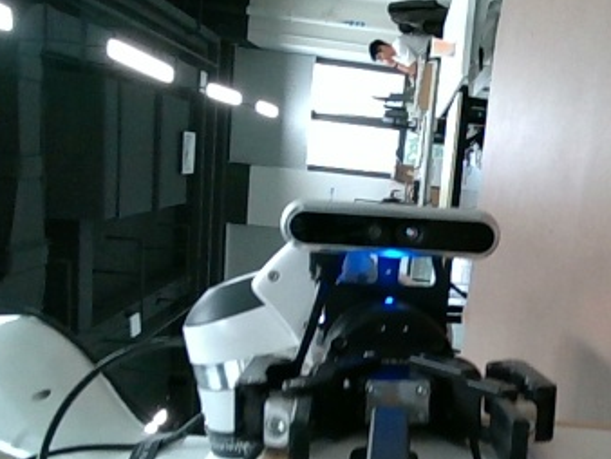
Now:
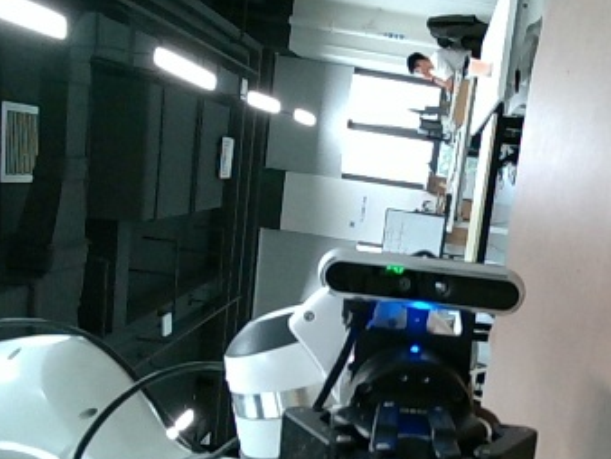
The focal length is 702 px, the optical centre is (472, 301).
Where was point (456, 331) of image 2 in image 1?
[430, 281]
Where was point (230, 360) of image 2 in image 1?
[189, 330]
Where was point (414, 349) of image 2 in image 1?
[388, 300]
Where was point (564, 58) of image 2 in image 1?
[527, 20]
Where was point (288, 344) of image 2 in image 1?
[252, 308]
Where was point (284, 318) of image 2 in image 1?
[247, 282]
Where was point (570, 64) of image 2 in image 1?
[533, 25]
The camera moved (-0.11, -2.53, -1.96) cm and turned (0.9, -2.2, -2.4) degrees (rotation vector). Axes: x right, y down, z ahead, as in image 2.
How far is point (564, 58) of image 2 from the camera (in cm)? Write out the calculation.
Match in image 1: (527, 20)
Lens distortion: small
Corrected for the turn = (527, 20) rotated by (-0.9, 2.2, 2.4) degrees = (565, 35)
Disparity in y = 35 - 58 = -23 px
Pixels from centre = 35 - 301 = -266 px
Depth = (focal length · move down - pixels from centre · move ahead) / disparity = (702 · (-2.53) - (-266) · (-1.96)) / (-23) = (-1776.06 - 521.36) / (-23) = -2297.42 / (-23) = 99.9 cm
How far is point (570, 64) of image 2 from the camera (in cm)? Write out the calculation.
Match in image 1: (533, 25)
Lens distortion: small
Corrected for the turn = (533, 25) rotated by (-0.9, 2.2, 2.4) degrees = (571, 40)
Disparity in y = 40 - 64 = -24 px
Pixels from centre = 40 - 301 = -261 px
Depth = (focal length · move down - pixels from centre · move ahead) / disparity = (702 · (-2.53) - (-261) · (-1.96)) / (-24) = (-1776.06 - 511.56) / (-24) = -2287.62 / (-24) = 95.3 cm
